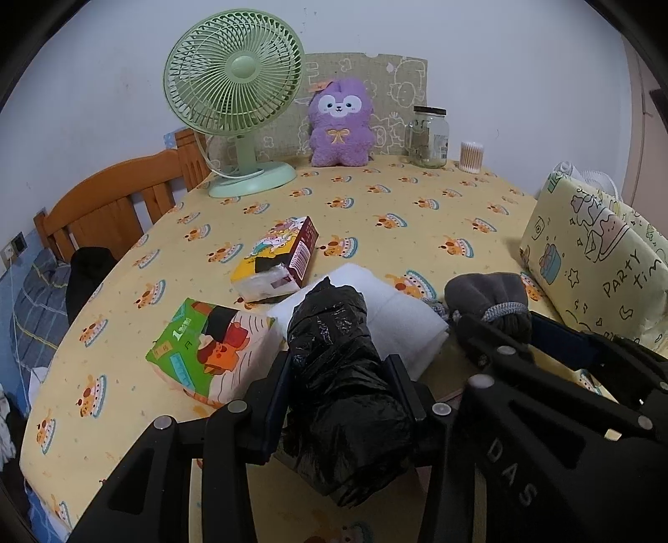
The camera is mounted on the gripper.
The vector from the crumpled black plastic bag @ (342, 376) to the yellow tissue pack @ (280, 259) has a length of 104 millimetres.
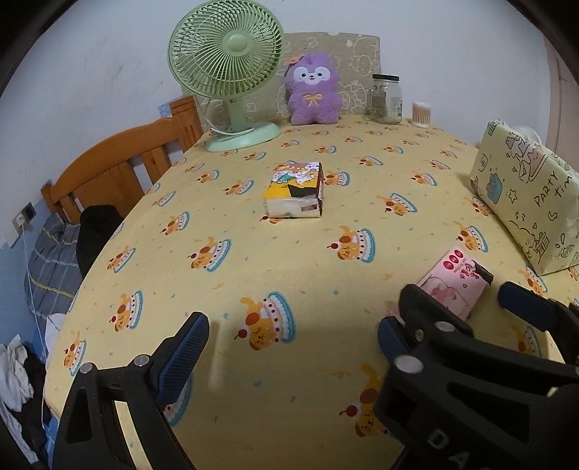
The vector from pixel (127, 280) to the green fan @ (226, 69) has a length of 343 millimetres.
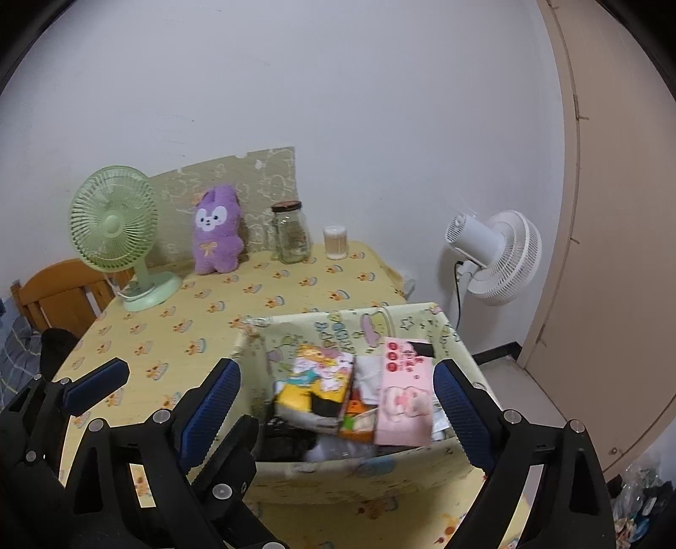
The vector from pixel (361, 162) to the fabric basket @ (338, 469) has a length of 688 millimetres.
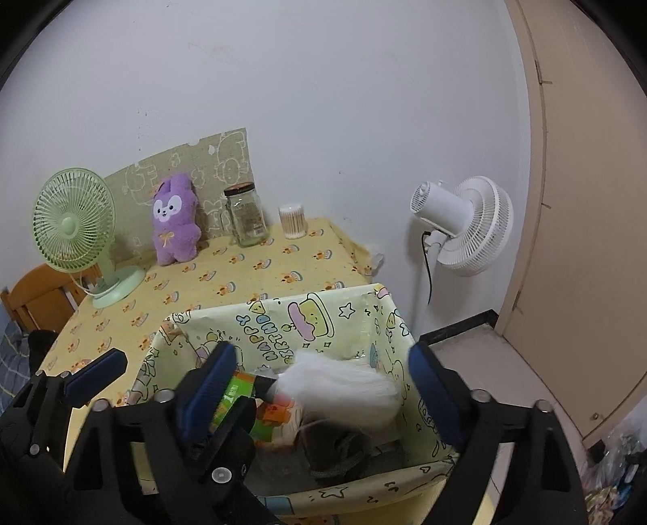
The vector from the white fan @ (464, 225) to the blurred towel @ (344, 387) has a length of 584 millimetres.
